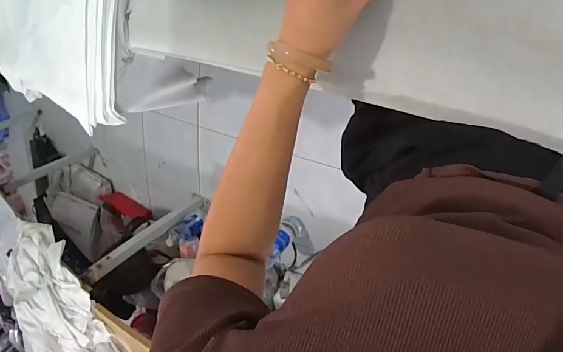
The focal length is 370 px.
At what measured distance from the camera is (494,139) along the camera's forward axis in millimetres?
345

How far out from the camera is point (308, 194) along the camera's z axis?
4.618ft

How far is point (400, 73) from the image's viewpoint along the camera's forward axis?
36.3 centimetres

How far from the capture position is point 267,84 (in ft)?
1.11

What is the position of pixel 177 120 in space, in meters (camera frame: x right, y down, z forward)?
(-0.486, -0.235, 1.653)

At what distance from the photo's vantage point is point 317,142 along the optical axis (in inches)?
51.14

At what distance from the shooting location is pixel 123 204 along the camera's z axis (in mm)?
1992

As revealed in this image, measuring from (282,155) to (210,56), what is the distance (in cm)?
19.6

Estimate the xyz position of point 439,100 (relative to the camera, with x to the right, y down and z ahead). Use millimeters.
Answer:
(162, -79, 357)

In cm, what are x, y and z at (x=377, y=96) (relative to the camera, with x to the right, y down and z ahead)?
(10.3, -8.7, 39.0)

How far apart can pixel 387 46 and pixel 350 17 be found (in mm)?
67

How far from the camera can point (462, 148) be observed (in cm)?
35.7

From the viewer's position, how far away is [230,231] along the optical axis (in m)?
0.37

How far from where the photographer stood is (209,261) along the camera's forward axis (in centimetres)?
37.3
